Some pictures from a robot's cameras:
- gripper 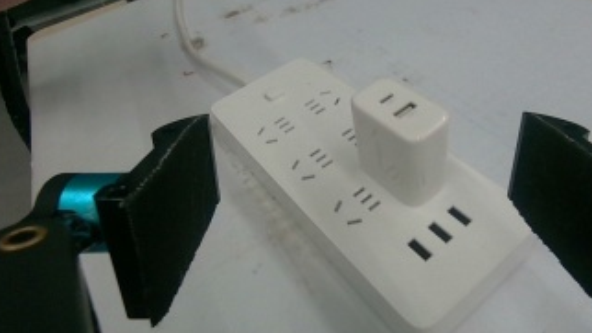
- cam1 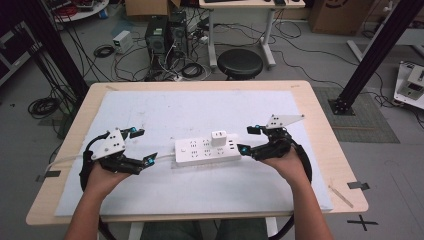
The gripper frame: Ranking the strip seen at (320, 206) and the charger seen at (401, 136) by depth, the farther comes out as the strip.
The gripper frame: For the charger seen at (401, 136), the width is 4.7 cm.
